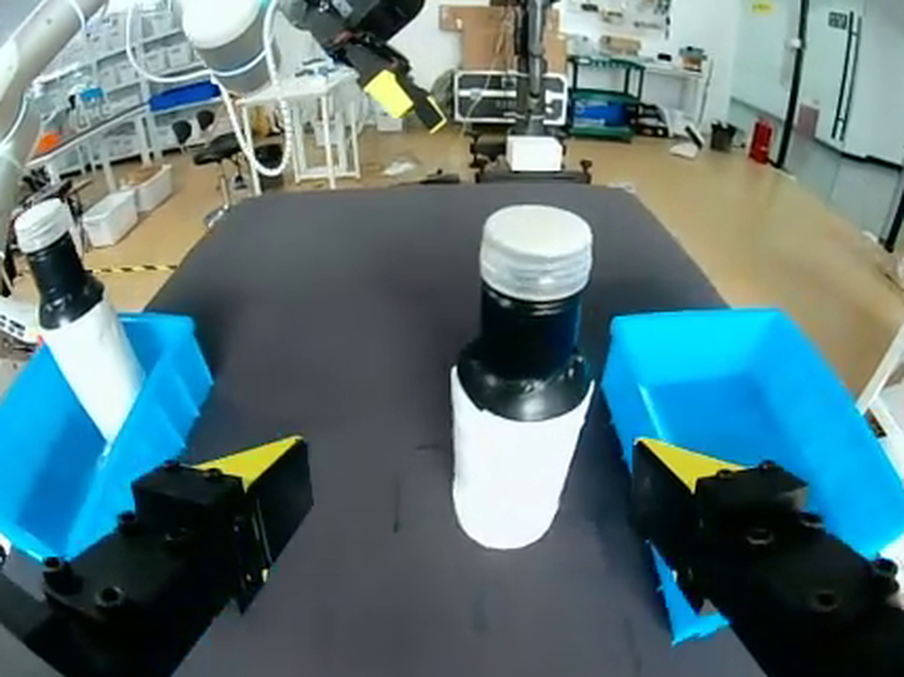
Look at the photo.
For the cap at (536,245), the width is 1.5in.
The estimated depth of the cap at (536,245) from the camera is 5.9in.
